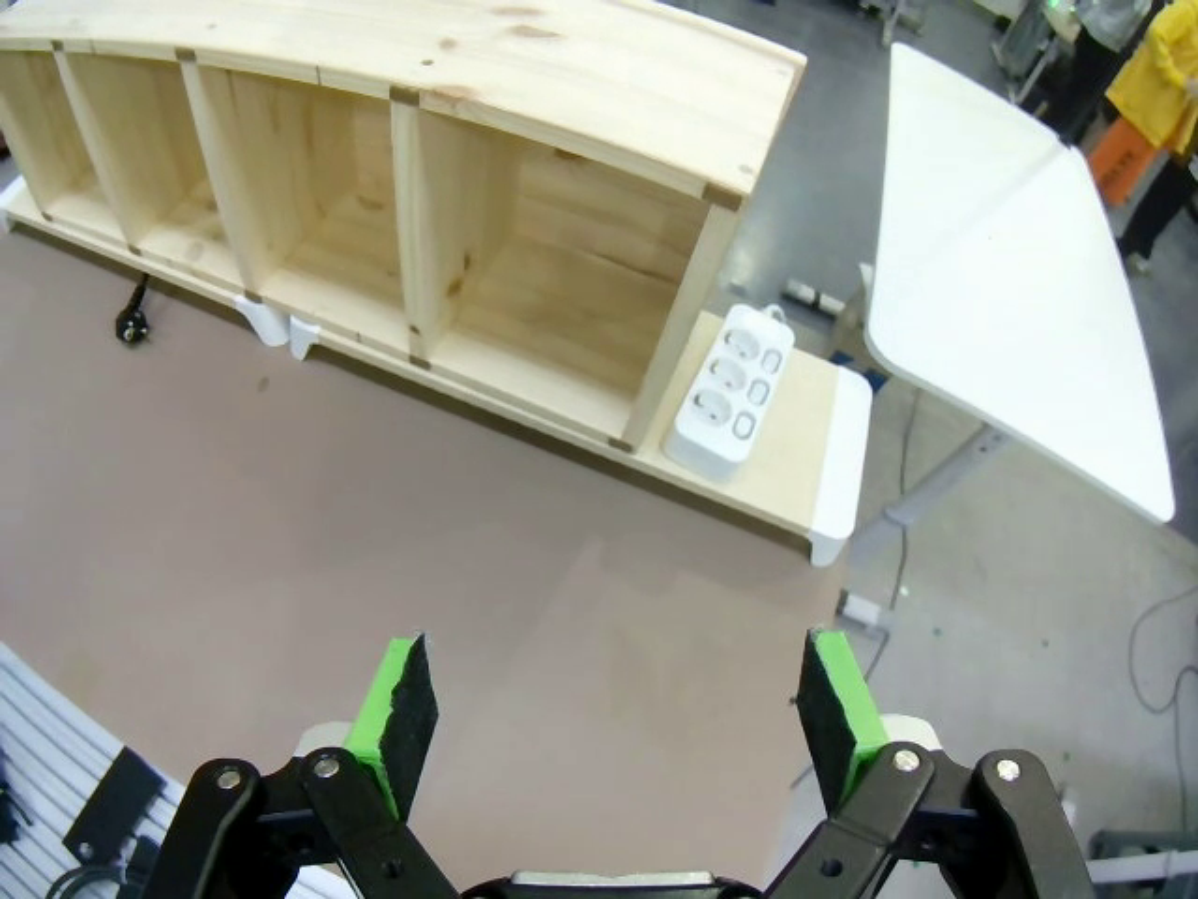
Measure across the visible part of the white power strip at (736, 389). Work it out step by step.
Real size ≈ 7.0 cm
Opposite edges: (698, 371), (769, 405)
Apparent size = √((769 − 698)² + (405 − 371)²) = 79 px
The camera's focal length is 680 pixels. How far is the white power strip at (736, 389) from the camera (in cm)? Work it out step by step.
Depth = focal length × real size / apparent size = 680 × 7.0 / 79 = 60.3 cm
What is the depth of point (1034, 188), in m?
1.138
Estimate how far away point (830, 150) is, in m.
2.745
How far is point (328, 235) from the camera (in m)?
0.615
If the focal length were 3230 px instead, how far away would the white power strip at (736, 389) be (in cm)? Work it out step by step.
Depth = focal length × real size / apparent size = 3230 × 7.0 / 79 = 286.2 cm
